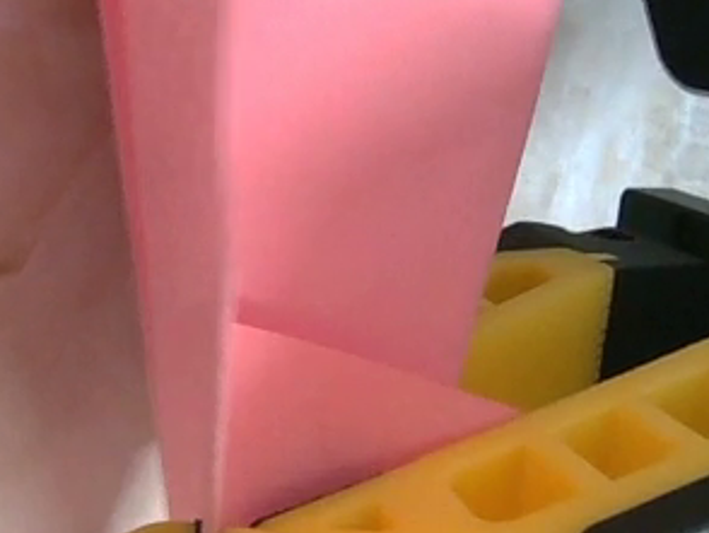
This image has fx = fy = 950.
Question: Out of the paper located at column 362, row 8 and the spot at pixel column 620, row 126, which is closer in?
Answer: the paper located at column 362, row 8

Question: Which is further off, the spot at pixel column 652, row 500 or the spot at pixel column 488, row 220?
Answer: the spot at pixel column 488, row 220

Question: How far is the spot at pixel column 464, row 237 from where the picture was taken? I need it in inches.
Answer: 4.8 inches

